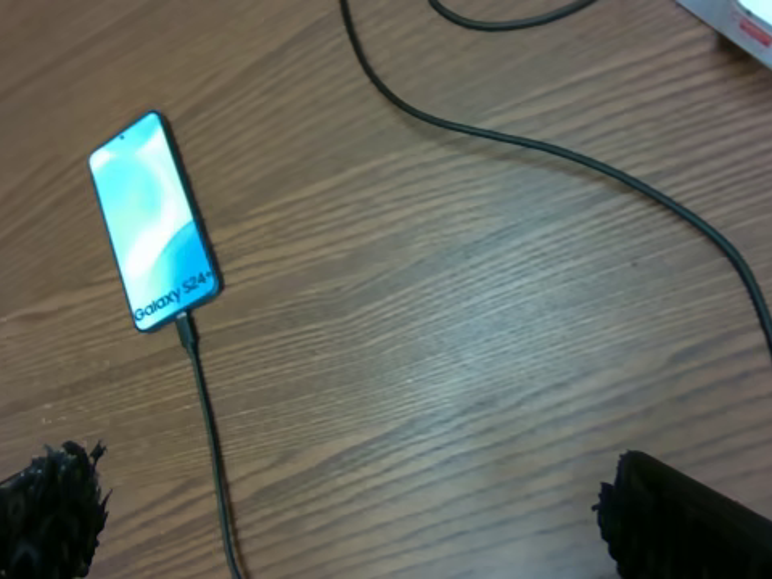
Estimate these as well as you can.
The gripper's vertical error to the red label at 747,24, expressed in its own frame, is 8.3 cm up.
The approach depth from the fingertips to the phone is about 31.4 cm.
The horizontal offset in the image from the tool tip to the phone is 16.7 cm left.
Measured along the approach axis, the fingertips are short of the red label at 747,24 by 20.5 cm.
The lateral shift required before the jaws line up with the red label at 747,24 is 18.2 cm right.
